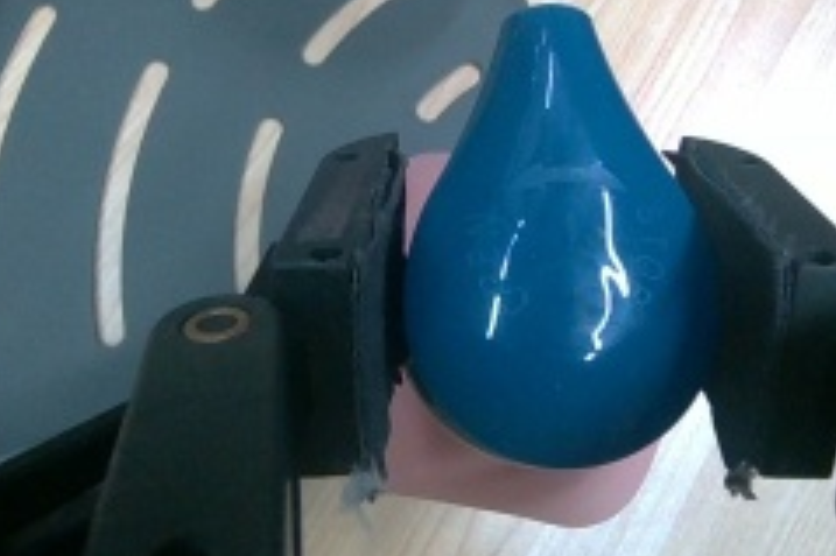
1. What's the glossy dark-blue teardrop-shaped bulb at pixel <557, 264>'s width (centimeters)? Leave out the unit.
3.5
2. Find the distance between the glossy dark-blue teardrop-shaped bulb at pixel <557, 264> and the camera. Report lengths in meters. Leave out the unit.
0.087
